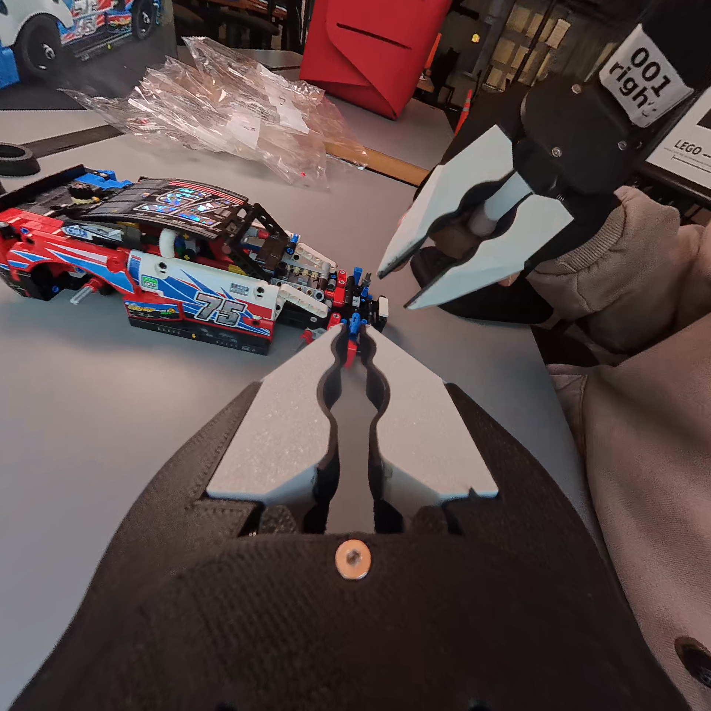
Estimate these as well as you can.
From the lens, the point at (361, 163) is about 57.5 cm away.
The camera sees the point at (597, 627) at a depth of 4.6 cm.
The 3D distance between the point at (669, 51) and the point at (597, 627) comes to 22.1 cm.
